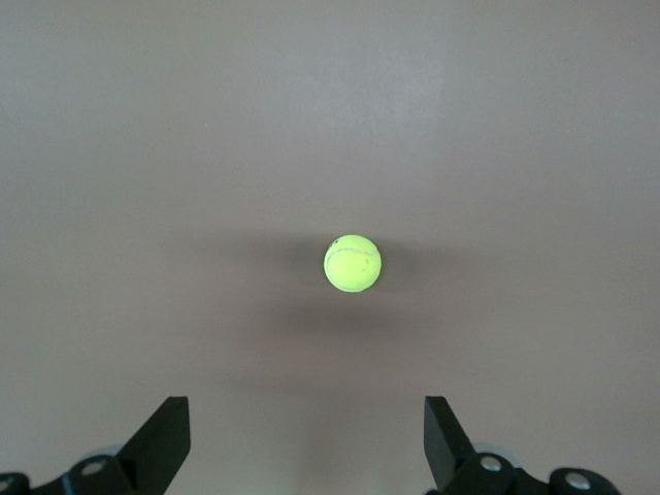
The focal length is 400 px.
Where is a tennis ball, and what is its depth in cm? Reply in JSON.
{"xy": [352, 263], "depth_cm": 45.3}
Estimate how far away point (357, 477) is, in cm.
57.0
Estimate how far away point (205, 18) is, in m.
0.443
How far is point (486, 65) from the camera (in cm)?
43.4
